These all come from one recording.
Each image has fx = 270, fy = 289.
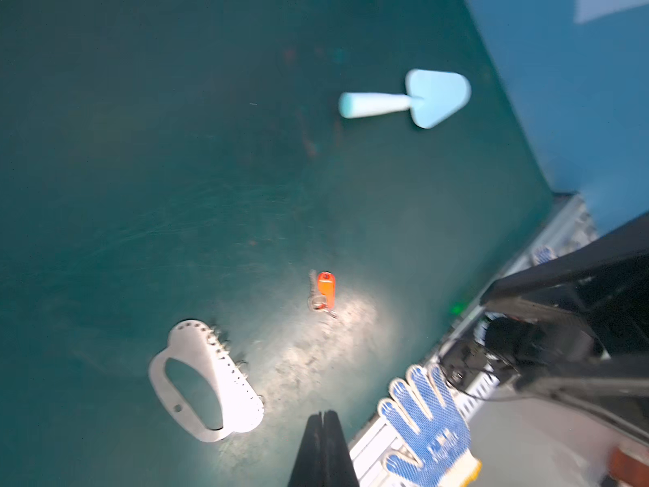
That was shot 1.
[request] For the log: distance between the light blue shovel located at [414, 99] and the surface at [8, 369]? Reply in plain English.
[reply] A straight line from the light blue shovel located at [414, 99] to the surface at [8, 369] would be 54.3 centimeters long.
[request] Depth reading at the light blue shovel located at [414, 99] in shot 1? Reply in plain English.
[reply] The image puts the light blue shovel located at [414, 99] in shot 1 at a depth of 39.9 centimeters.
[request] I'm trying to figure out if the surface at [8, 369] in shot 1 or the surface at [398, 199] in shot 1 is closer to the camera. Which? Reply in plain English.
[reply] In the depth comparison of the surface at [8, 369] in shot 1 and the surface at [398, 199] in shot 1, the closer one is the surface at [8, 369] in shot 1.
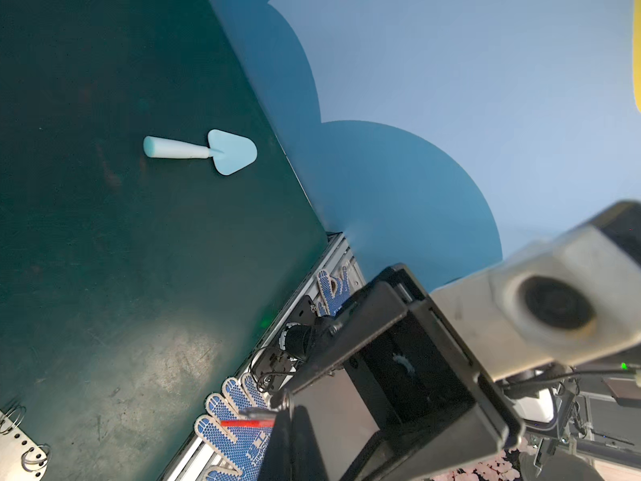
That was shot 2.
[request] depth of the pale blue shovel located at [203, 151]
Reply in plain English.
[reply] Along the camera's viewing axis, the pale blue shovel located at [203, 151] is 43.2 centimeters out.
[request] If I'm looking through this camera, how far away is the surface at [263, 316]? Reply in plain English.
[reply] The range from the camera to the surface at [263, 316] is 49.7 centimeters.
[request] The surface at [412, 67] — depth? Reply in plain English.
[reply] The estimated depth of the surface at [412, 67] from the camera is 49.5 centimeters.
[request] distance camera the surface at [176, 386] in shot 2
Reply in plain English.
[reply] The distance from the camera to the surface at [176, 386] in shot 2 is 35.3 centimeters.
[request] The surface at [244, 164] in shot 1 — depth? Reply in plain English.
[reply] The camera's distance to the surface at [244, 164] in shot 1 comes out to 33.1 centimeters.
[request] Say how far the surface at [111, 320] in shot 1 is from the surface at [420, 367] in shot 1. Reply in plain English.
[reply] The distance of the surface at [111, 320] in shot 1 from the surface at [420, 367] in shot 1 is about 40.4 centimeters.
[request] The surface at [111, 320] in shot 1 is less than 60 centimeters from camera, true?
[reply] yes
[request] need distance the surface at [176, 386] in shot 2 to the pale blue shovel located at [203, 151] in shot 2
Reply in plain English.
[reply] The distance separating the surface at [176, 386] in shot 2 and the pale blue shovel located at [203, 151] in shot 2 is roughly 34.0 centimeters.
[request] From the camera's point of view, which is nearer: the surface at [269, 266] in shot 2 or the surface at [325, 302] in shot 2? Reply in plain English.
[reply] Of the surface at [269, 266] in shot 2 and the surface at [325, 302] in shot 2, the one in front from the camera's view is the surface at [269, 266] in shot 2.
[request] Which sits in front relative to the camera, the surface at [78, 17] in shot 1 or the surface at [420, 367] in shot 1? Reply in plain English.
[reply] Looking at the surface at [78, 17] in shot 1 and the surface at [420, 367] in shot 1, what sits nearer the lens is the surface at [78, 17] in shot 1.
